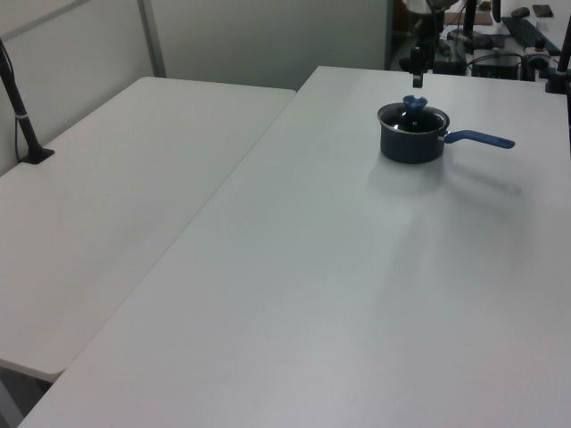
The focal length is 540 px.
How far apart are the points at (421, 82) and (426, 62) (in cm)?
4.6
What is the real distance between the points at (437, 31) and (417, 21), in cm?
4.9
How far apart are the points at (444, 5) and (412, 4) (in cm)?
13.5
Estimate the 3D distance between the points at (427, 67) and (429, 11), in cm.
19.1
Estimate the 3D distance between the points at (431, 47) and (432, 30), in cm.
4.5
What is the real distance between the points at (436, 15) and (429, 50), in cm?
7.6
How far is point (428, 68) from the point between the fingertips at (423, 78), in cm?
4.4
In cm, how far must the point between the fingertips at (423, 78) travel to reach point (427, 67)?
4.4
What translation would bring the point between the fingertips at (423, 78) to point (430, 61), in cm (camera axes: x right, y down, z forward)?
2.0, -4.5, 1.0
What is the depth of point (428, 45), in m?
1.211
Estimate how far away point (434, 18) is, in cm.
115.5
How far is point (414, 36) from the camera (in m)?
1.193
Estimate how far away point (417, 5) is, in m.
1.139
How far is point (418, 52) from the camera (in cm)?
117.6
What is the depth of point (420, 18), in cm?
116.4
